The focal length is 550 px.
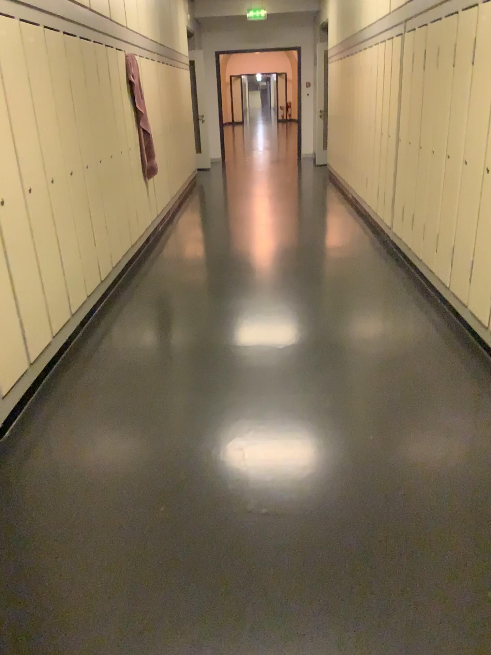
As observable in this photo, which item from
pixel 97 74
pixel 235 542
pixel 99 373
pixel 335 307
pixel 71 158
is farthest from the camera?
pixel 97 74

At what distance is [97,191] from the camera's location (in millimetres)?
3914

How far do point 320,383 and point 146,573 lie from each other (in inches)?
53.1

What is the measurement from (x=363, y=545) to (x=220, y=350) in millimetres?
1598

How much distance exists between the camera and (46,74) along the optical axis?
2965 mm

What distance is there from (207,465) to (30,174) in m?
1.67

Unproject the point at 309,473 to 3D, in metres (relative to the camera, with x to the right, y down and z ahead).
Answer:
(0.25, 0.60, 2.13)

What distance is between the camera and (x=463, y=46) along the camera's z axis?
3.08m

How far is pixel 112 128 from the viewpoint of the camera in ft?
14.6

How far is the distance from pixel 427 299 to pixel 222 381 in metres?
1.74

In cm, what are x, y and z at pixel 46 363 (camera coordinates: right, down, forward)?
(-110, 24, 303)

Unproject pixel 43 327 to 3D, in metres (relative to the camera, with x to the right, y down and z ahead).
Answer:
(-1.04, 0.04, 2.83)

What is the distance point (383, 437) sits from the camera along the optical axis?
2330 mm

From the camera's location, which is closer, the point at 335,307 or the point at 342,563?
the point at 342,563

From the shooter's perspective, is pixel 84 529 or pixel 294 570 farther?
pixel 84 529

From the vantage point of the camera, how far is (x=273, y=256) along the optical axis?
4910 millimetres

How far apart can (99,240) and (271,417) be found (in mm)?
2117

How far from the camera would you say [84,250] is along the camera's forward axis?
3570 millimetres

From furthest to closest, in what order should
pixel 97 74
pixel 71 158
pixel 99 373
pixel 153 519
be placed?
pixel 97 74 → pixel 71 158 → pixel 99 373 → pixel 153 519

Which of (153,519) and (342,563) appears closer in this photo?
(342,563)

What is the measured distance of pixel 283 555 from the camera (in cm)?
176

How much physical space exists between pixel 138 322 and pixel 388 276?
1983 mm

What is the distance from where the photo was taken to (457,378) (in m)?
2.77
